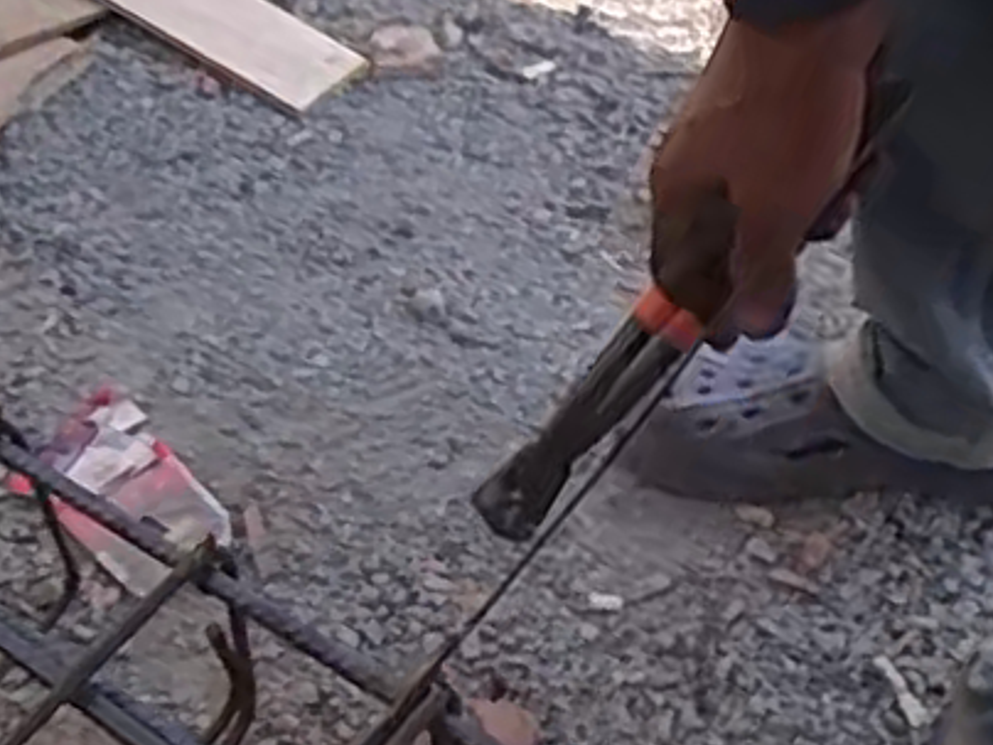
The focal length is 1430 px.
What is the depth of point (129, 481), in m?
0.825
